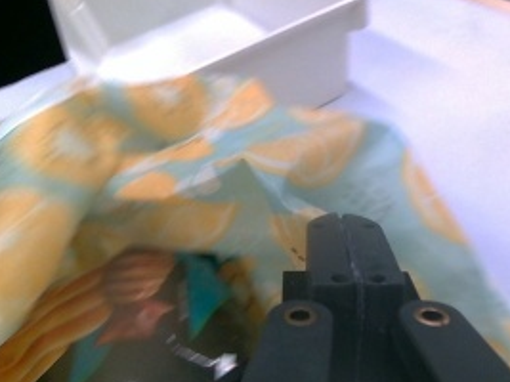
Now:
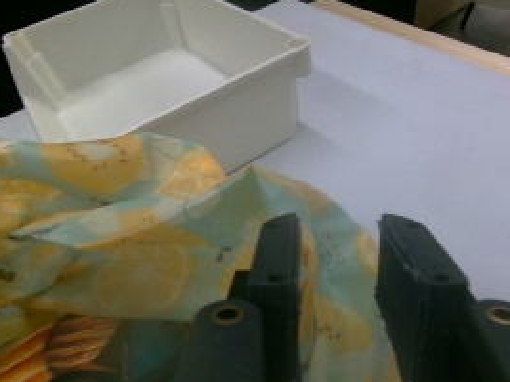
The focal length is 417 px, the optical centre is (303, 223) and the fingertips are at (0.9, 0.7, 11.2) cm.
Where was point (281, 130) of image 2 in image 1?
[331, 86]
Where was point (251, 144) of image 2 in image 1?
[299, 98]
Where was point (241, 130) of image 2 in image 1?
[291, 82]
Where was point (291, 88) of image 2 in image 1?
[343, 42]
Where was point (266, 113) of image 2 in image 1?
[317, 65]
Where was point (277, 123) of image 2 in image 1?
[328, 77]
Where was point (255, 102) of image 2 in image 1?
[307, 52]
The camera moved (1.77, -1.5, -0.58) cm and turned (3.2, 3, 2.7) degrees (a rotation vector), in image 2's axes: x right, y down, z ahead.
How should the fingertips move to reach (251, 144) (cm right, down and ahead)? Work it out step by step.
Match in image 1: (299, 98)
Lens distortion: small
Without the rotation = (299, 98) rotated by (-3.2, -3, -2.7) degrees = (272, 124)
Disparity in x = 272 - 251 = 21 px
Pixels from centre = 272 - 303 = -31 px
Depth = (focal length * move right - pixels from centre * move ahead) / disparity = (417 * 1.77 - (-31) * (-0.58)) / 21 = (738.09 - 17.98) / 21 = 720.11 / 21 = 34.3 cm
Right of the camera = (x - centre x) * depth / focal length = (251 - 303) * 34.3 / 417 = -4.3 cm
Down from the camera = (y - centre y) * depth / focal length = (144 - 223) * 34.3 / 417 = -6.5 cm
From the fingertips = (right, down, depth) - fingertips = (-4.3, -6.5, 34.3) - (0.9, 0.7, 11.2) = (-5.2, -7.2, 23.1) cm
Between the fingers? no
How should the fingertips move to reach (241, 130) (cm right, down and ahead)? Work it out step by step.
Match in image 1: (291, 82)
Lens distortion: small
Without the rotation = (291, 82) rotated by (-3.2, -3, -2.7) degrees = (263, 108)
Disparity in x = 263 - 241 = 22 px
Pixels from centre = 263 - 303 = -40 px
Depth = (focal length * move right - pixels from centre * move ahead) / disparity = (417 * 1.77 - (-40) * (-0.58)) / 22 = (738.09 - 23.2) / 22 = 714.89 / 22 = 32.5 cm
Right of the camera = (x - centre x) * depth / focal length = (241 - 303) * 32.5 / 417 = -4.8 cm
Down from the camera = (y - centre y) * depth / focal length = (130 - 223) * 32.5 / 417 = -7.2 cm
From the fingertips = (right, down, depth) - fingertips = (-4.8, -7.2, 32.5) - (0.9, 0.7, 11.2) = (-5.7, -7.9, 21.3) cm
Between the fingers? no
